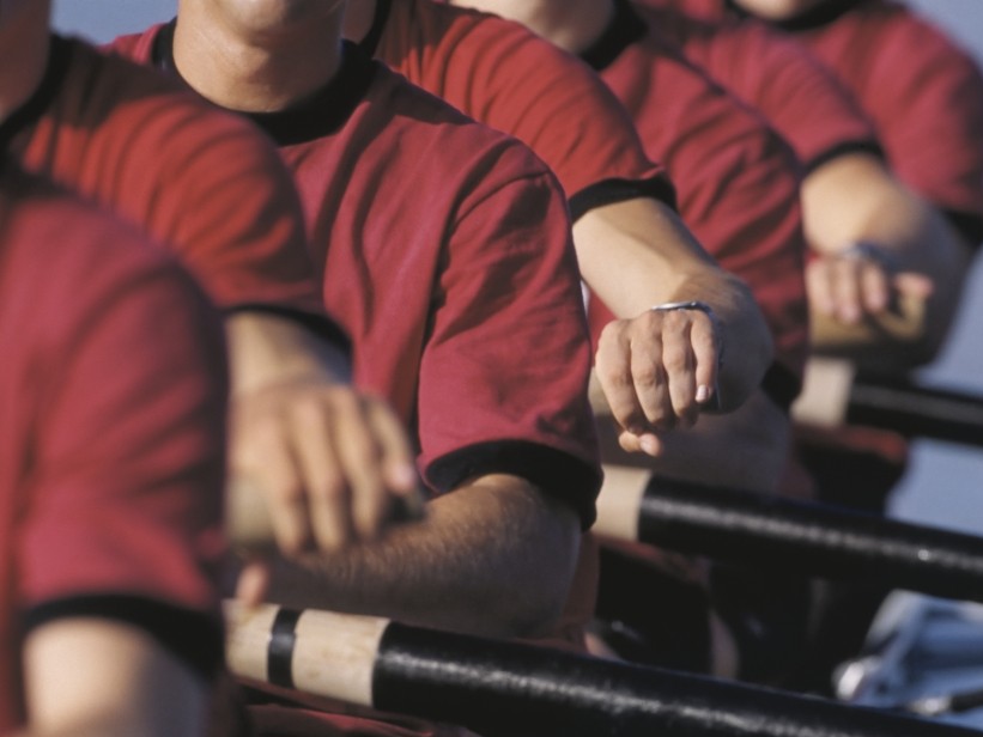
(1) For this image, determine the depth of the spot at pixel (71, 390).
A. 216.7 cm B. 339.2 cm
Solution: A
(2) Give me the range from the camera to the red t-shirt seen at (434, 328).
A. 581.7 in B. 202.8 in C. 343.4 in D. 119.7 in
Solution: D
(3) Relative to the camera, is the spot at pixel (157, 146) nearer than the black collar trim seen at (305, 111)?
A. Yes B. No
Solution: A
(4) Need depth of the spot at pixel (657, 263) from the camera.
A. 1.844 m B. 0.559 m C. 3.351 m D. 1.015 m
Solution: C
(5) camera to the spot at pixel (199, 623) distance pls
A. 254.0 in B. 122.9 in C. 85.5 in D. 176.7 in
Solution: C
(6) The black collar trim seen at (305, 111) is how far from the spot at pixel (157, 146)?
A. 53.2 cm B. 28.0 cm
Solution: A
